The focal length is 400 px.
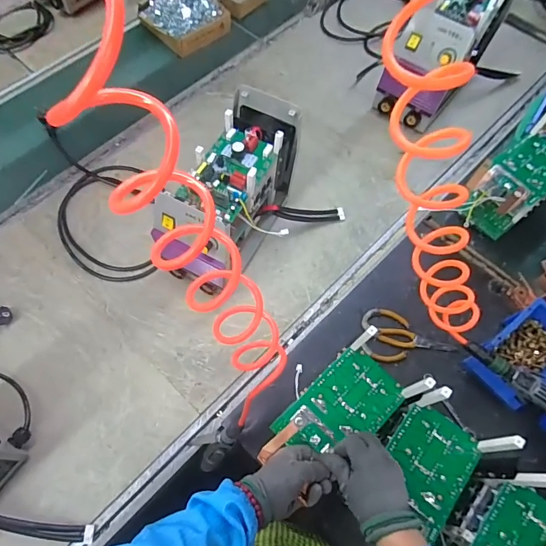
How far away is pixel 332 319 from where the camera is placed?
808mm

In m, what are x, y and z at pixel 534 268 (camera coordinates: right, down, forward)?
(0.527, -0.004, 0.871)

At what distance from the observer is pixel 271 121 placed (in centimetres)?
78.3

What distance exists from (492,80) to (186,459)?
118.4cm

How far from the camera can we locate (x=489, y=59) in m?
1.23

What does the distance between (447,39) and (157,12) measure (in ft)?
2.41

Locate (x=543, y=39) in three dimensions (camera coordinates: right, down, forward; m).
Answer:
(0.737, -0.636, 1.235)

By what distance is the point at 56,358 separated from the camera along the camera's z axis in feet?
2.38

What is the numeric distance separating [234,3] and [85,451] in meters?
1.19

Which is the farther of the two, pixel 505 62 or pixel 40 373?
pixel 505 62

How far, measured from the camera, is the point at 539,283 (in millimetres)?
857

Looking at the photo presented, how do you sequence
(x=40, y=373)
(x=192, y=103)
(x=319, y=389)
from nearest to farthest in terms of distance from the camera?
1. (x=319, y=389)
2. (x=40, y=373)
3. (x=192, y=103)

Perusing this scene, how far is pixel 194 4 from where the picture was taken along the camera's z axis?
44.38 inches

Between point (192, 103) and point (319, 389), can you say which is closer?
point (319, 389)

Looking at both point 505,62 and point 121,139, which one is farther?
point 505,62

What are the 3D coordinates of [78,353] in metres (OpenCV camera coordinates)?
(-0.381, 0.158, 0.733)

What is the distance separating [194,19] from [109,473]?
44.06 inches

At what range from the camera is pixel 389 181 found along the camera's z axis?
971 millimetres

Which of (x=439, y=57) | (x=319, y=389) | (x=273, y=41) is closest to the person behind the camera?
(x=319, y=389)

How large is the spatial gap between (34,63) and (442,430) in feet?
4.46

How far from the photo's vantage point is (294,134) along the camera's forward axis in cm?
77.9

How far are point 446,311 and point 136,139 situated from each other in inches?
30.98

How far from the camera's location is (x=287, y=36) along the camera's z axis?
117.1cm
